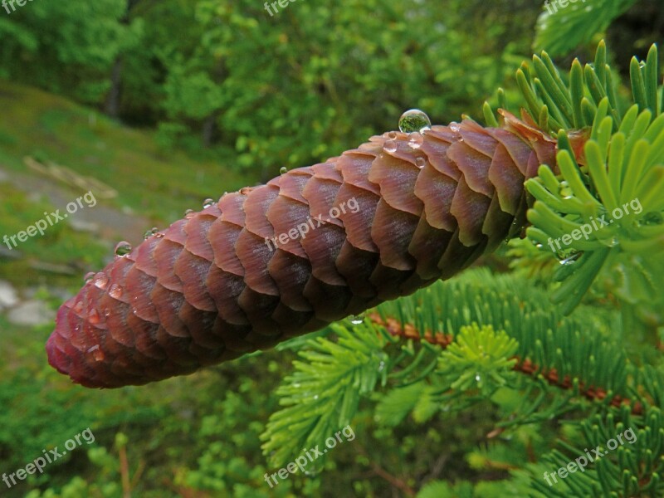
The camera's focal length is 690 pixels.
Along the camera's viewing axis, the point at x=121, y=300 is 15 cm out.
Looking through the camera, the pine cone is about 14 cm away.
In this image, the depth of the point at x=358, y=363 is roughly 20 cm.
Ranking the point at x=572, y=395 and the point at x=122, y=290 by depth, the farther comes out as the point at x=572, y=395.
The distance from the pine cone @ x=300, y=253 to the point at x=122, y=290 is 4 cm.
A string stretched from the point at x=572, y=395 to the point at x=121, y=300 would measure 13 cm.
